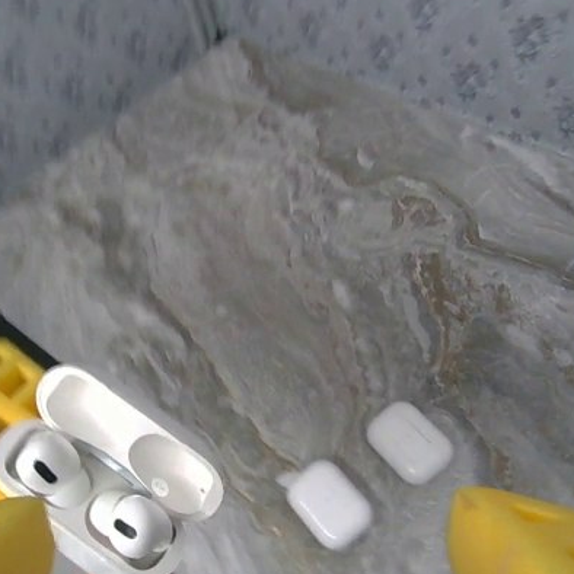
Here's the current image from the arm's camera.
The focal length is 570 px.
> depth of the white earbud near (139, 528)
roughly 5.7 inches
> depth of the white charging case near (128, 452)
roughly 6.1 inches
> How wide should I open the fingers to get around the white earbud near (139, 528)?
roughly 0.6 inches
